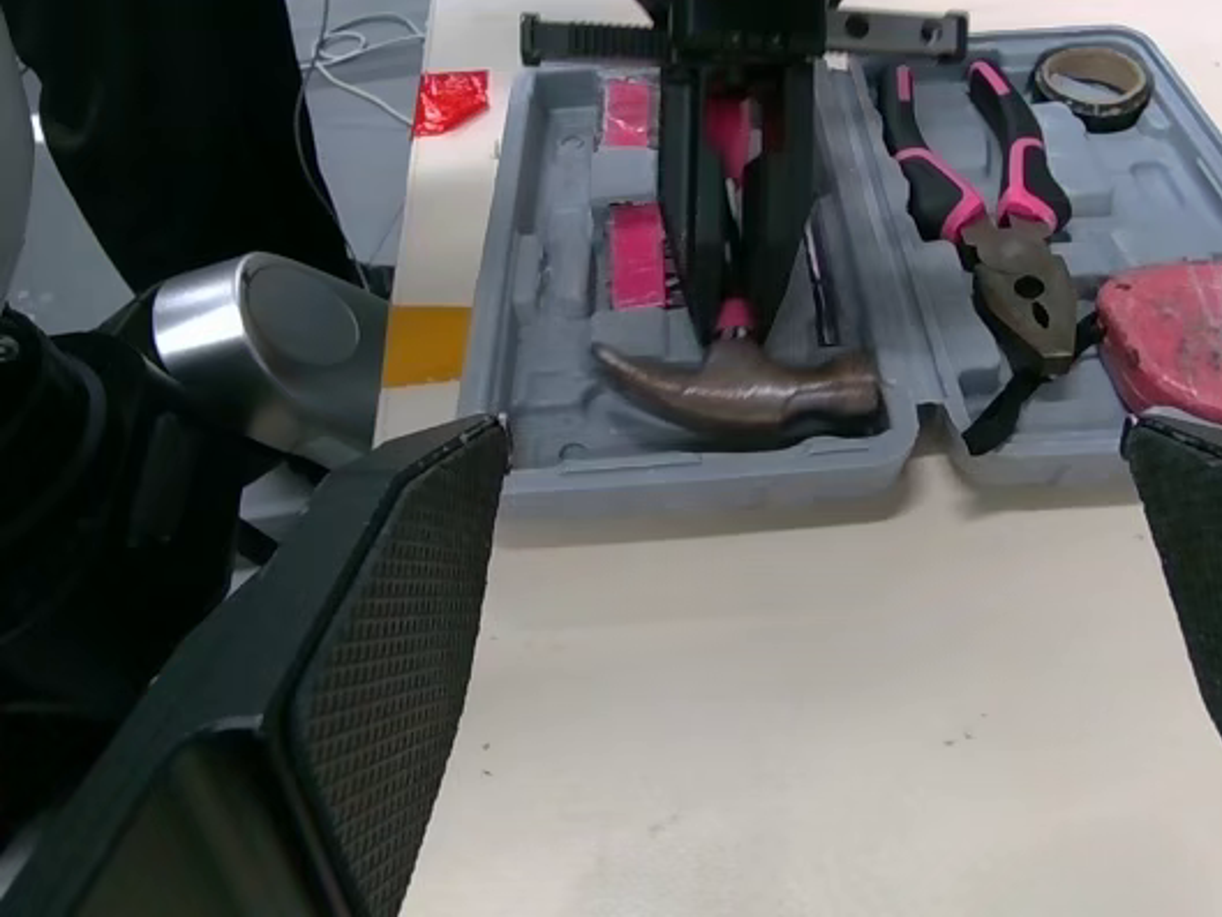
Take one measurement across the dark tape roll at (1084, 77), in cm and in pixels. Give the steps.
Physical size ≈ 4.3 cm
Opposite edges: (1045, 53), (1140, 111)
Apparent size = √((1140 - 1045)² + (111 - 53)²) = 111 px
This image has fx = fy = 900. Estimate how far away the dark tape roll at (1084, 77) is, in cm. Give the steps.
Depth = focal length · physical size / apparent size = 900 · 4.3 / 111 = 34.9 cm
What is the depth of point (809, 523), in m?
0.23
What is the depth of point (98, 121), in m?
0.81
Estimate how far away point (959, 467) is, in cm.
23.1
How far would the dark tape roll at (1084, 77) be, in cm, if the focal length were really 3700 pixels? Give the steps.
Depth = focal length · physical size / apparent size = 3700 · 4.3 / 111 = 143.3 cm
